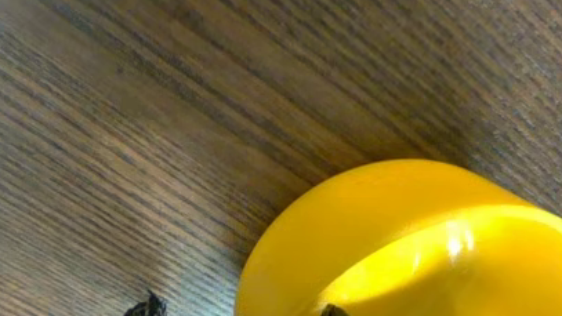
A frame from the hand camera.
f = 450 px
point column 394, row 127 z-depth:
9.9 cm
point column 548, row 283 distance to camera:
8.5 cm
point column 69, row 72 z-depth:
8.4 cm
